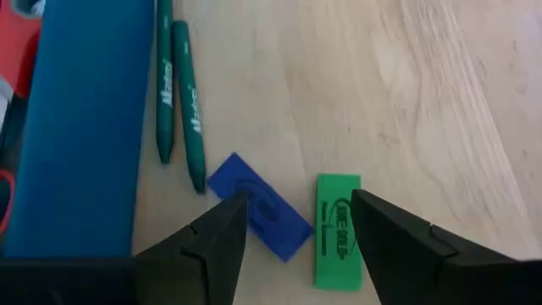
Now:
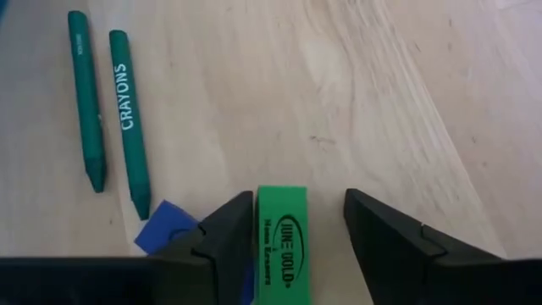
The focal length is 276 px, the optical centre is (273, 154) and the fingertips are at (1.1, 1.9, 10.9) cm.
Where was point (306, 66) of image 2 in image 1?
[379, 69]
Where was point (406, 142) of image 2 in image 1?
[463, 149]
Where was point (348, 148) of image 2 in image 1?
[411, 148]
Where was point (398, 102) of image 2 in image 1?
[459, 113]
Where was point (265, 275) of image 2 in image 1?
[322, 248]
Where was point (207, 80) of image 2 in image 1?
[286, 72]
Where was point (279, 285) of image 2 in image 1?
[334, 256]
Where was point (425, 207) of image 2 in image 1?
[475, 208]
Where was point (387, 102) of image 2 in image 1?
[449, 112]
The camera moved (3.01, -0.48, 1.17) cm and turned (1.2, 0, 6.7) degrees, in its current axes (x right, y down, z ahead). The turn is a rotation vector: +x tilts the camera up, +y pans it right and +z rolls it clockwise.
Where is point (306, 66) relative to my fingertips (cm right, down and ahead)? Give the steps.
Same point in image 1: (379, 69)
Lens distortion: small
With the camera's turn undone = (379, 69) rotated by (-1.2, 0, -6.7) degrees = (368, 64)
Parallax in x = 368 - 306 = 62 px
Pixels from centre = 368 - 273 = 95 px
Depth = (focal length * move right - pixels from centre * move ahead) / parallax = (276 * 3.01 - 95 * 1.17) / 62 = (830.76 - 111.15) / 62 = 719.61 / 62 = 11.6 cm
Right of the camera = (x - centre x) * depth / focal length = (306 - 273) * 11.6 / 276 = 1.4 cm
Down from the camera = (y - centre y) * depth / focal length = (66 - 154) * 11.6 / 276 = -3.7 cm
From the fingertips = (right, down, depth) - fingertips = (1.4, -3.7, 11.6) - (1.1, 1.9, 10.9) = (0.3, -5.6, 0.7) cm
Between the fingers? no
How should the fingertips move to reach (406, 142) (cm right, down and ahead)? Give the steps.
Same point in image 1: (463, 149)
Lens distortion: small
With the camera's turn undone = (463, 149) rotated by (-1.2, 0, -6.7) degrees = (461, 133)
Parallax in x = 461 - 406 = 55 px
Pixels from centre = 461 - 273 = 188 px
Depth = (focal length * move right - pixels from centre * move ahead) / parallax = (276 * 3.01 - 188 * 1.17) / 55 = (830.76 - 219.96) / 55 = 610.8 / 55 = 11.1 cm
Right of the camera = (x - centre x) * depth / focal length = (406 - 273) * 11.1 / 276 = 5.3 cm
Down from the camera = (y - centre y) * depth / focal length = (142 - 154) * 11.1 / 276 = -0.5 cm
From the fingertips = (right, down, depth) - fingertips = (5.3, -0.5, 11.1) - (1.1, 1.9, 10.9) = (4.2, -2.4, 0.2) cm
Between the fingers? no
